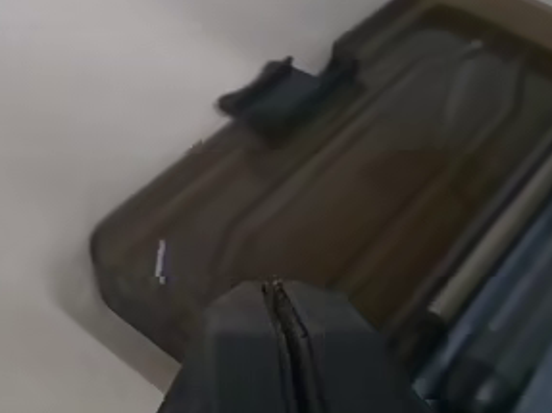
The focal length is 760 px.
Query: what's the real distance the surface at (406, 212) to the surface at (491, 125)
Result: 0.052m
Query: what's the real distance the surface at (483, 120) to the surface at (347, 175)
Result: 0.055m
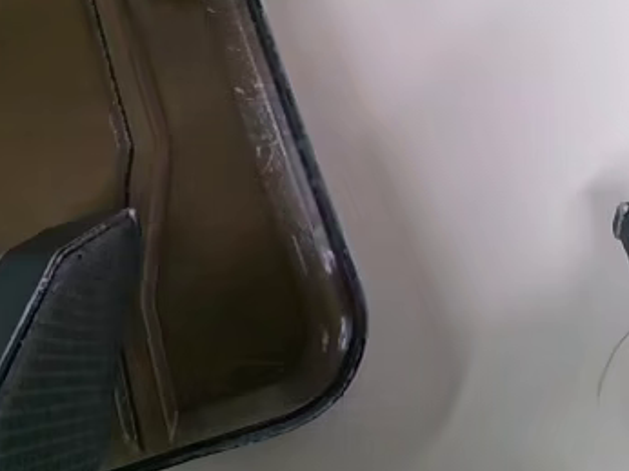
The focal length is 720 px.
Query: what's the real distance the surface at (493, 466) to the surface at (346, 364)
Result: 0.025m
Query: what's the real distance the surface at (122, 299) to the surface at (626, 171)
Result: 0.084m
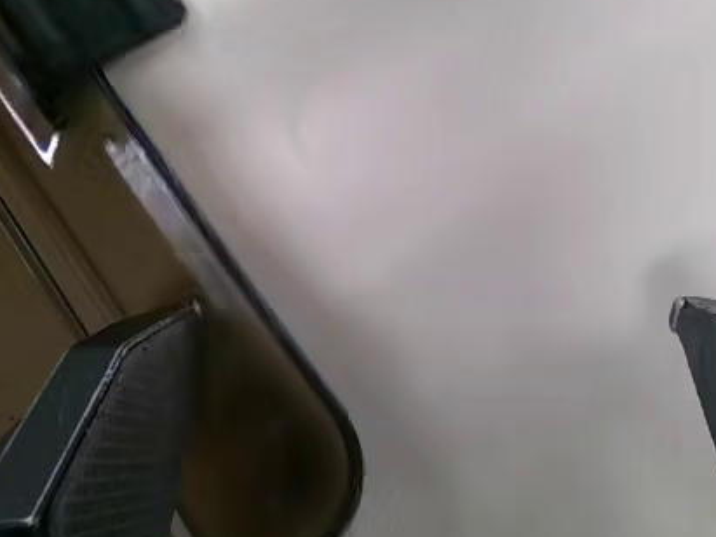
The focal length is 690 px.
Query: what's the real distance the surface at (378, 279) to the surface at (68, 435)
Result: 0.058m
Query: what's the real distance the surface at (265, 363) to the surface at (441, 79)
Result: 0.060m
